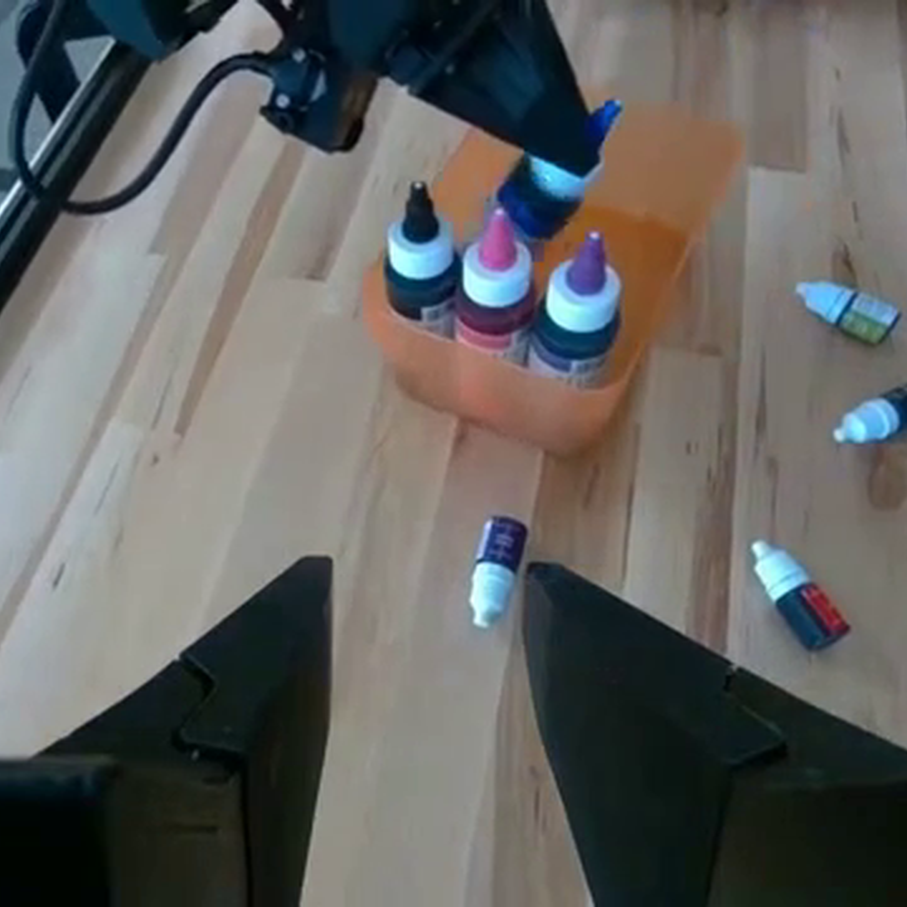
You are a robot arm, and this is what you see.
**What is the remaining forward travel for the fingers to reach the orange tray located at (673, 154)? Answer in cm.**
38.5 cm

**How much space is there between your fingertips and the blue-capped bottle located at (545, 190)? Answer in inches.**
10.4 in

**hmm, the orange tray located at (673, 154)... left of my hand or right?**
right

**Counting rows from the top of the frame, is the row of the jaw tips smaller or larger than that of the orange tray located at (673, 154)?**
larger

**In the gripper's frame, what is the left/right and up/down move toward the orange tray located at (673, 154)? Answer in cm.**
right: 15.8 cm, up: 6.1 cm

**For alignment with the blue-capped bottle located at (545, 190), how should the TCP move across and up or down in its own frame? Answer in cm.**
right: 6.1 cm, up: 4.6 cm

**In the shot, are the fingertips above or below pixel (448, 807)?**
above

